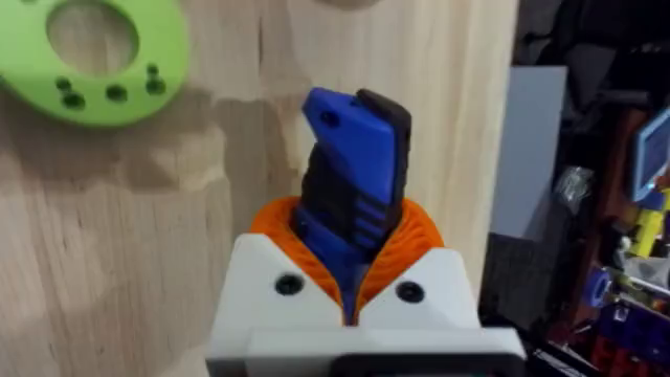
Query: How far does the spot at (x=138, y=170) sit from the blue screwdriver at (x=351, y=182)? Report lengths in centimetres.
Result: approximately 14.1 cm
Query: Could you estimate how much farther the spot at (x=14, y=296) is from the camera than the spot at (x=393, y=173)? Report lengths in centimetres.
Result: approximately 4.0 cm
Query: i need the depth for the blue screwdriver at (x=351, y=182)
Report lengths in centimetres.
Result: approximately 16.0 cm
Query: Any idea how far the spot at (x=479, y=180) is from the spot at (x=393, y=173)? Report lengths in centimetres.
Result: approximately 33.0 cm
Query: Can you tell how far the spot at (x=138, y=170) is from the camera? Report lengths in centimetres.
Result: approximately 22.7 cm
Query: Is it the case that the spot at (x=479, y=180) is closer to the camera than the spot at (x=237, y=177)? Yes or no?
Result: no
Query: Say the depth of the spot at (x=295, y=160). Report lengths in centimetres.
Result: approximately 29.4 cm
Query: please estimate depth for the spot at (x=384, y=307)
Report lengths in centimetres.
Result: approximately 13.4 cm
